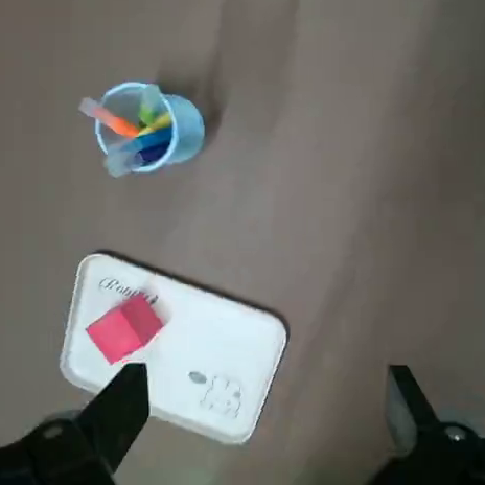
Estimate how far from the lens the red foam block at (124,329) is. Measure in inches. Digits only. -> 20.2
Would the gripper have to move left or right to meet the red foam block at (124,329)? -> left
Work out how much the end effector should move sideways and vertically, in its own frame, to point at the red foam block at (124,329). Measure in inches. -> left 8.2 and down 4.3
